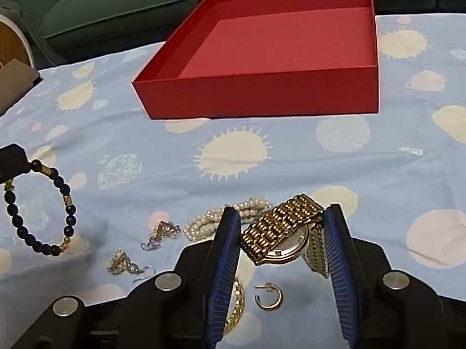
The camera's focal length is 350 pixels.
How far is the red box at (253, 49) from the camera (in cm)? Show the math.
Actual size: about 25.8 cm
Endpoints: (155, 54), (376, 43)
Size in pixels = sqrt((376 - 155)^2 + (54 - 43)^2) = 221 px
Depth = focal length * actual size / size in pixels = 350 * 25.8 / 221 = 40.9 cm
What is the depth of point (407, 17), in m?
0.423
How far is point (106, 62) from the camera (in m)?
0.514
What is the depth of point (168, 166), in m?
0.304
